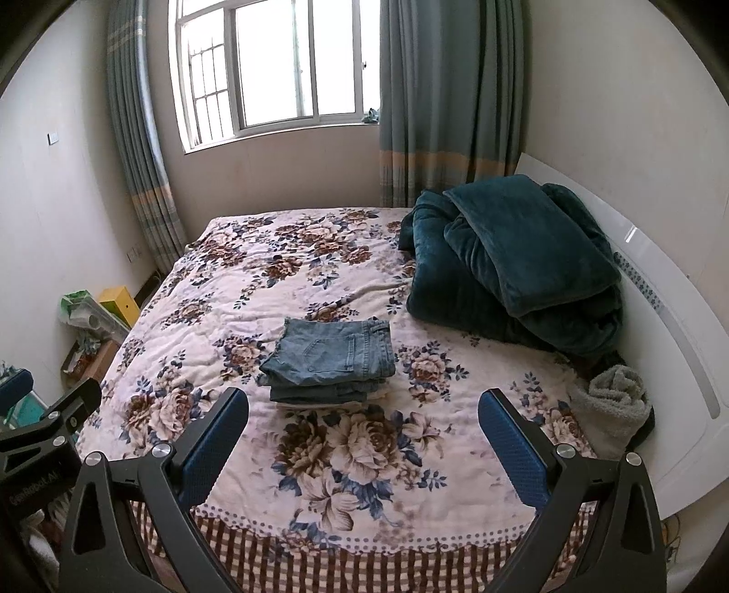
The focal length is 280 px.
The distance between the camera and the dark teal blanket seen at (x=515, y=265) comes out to seventy-four centimetres.
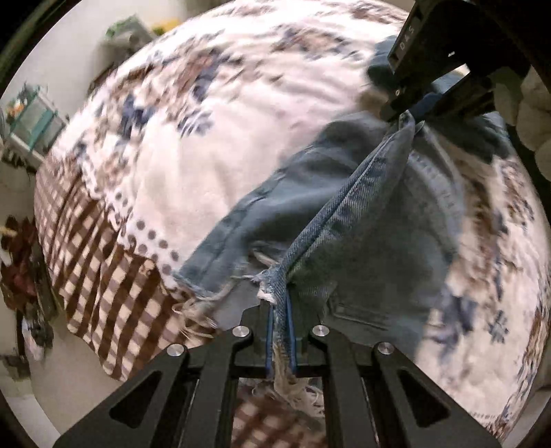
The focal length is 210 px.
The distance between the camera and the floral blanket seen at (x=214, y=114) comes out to thirty-three centimetres.
